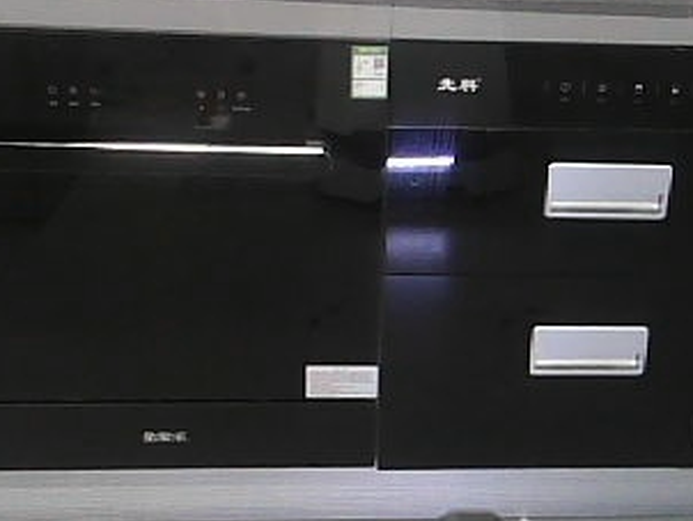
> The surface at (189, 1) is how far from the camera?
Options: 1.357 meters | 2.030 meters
1.357 meters
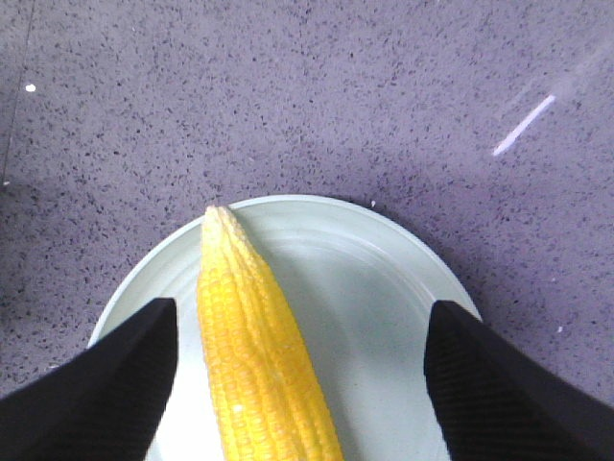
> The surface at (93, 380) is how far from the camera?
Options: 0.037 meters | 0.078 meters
0.078 meters
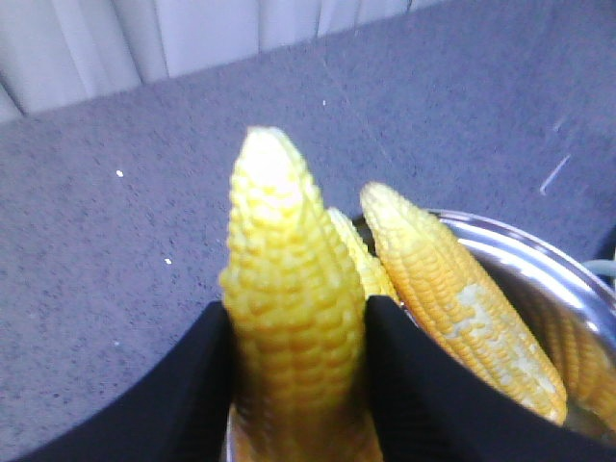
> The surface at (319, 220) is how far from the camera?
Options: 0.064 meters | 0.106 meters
0.106 meters
